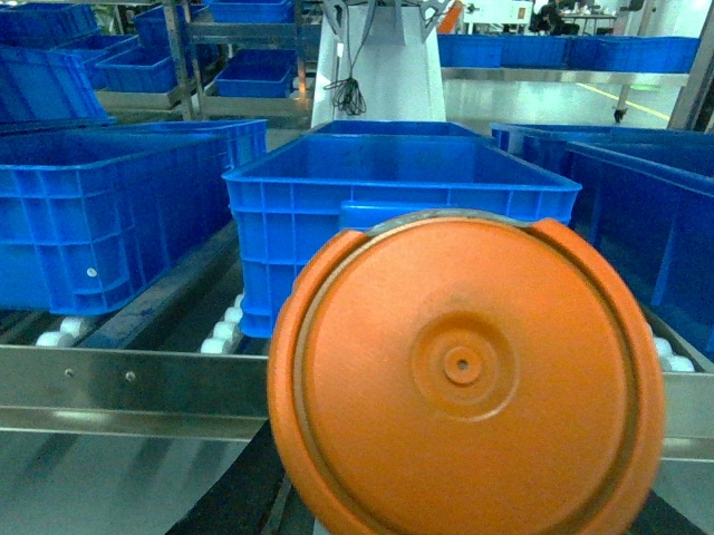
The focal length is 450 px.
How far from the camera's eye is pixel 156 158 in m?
0.561

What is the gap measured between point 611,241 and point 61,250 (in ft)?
2.251

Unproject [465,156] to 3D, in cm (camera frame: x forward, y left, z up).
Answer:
(79.5, -17.8, 21.6)

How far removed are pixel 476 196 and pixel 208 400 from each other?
312 millimetres

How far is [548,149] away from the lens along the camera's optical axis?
834 millimetres

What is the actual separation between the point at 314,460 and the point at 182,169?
0.655 meters

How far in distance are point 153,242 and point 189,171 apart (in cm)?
15.2

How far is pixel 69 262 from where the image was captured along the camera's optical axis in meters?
0.467

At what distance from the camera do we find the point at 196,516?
0.061 metres

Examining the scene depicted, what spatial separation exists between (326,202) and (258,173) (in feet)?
0.398

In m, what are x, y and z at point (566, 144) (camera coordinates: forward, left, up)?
(0.800, -0.360, 0.240)

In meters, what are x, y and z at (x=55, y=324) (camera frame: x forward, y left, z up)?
(0.525, 0.365, -0.055)

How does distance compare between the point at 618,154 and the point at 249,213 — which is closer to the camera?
the point at 249,213

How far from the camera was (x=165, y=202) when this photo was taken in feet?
1.948

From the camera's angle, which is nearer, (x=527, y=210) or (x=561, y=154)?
(x=527, y=210)

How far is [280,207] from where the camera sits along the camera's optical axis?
1.329 feet

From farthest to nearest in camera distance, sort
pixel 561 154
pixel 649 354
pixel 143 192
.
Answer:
pixel 561 154 → pixel 143 192 → pixel 649 354

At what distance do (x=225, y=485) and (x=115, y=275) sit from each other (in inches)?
19.94

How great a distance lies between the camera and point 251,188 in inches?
15.72

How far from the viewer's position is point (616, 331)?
0.225ft

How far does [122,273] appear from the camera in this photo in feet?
1.672

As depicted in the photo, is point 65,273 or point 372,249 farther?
point 65,273

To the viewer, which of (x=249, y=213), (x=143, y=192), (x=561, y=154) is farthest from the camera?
(x=561, y=154)
